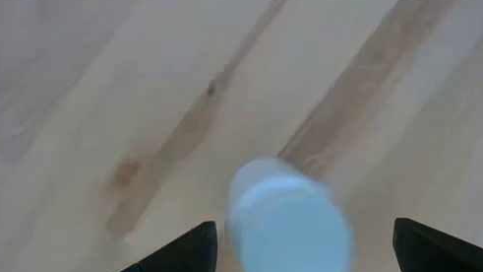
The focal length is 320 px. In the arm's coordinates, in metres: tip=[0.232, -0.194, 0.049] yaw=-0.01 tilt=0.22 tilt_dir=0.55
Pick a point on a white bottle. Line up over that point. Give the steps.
White bottle: pixel (292, 234)
Going straight down, the gripper lands at: (303, 229)
Offset right in the image ≈ -0.007 m
Offset up in the image ≈ 0.003 m
Image right, in the arm's axes = (cos(yaw), sin(yaw)) = (cos(-0.01), sin(-0.01)) = (1.000, -0.010)
Image up, in the arm's axes = (-sin(yaw), cos(yaw)) = (0.010, 1.000)
Move = offset right × image right + offset up × image up = -0.007 × (1.000, -0.010) + 0.003 × (0.010, 1.000) = (-0.007, 0.003) m
Target = tip + move = (0.232, -0.194) + (-0.007, 0.003) = (0.225, -0.191) m
Length of the move = √((-0.007)² + 0.003²) = 0.008 m
Lined up already (within 0.02 m)? 0.008 < 0.02, so yes
